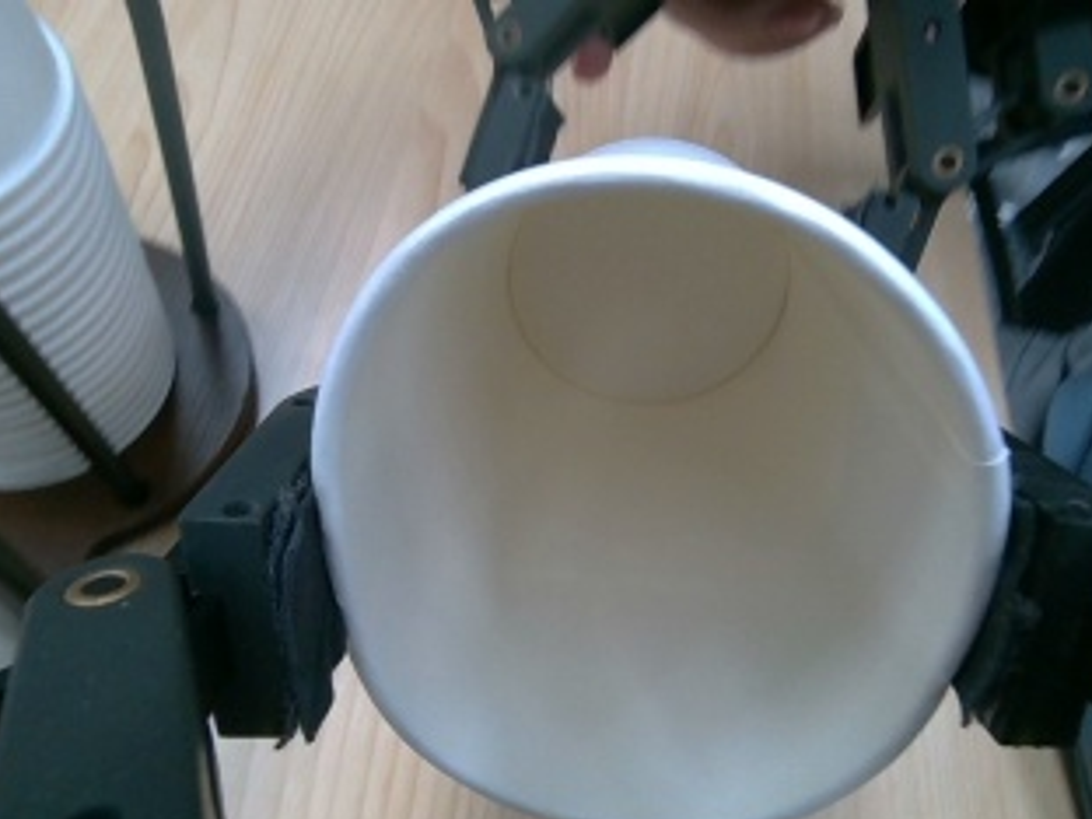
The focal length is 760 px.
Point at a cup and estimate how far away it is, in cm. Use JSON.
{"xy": [663, 463], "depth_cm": 13.5}
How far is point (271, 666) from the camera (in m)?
0.072
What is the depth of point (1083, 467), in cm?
28.1
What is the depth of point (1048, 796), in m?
0.231
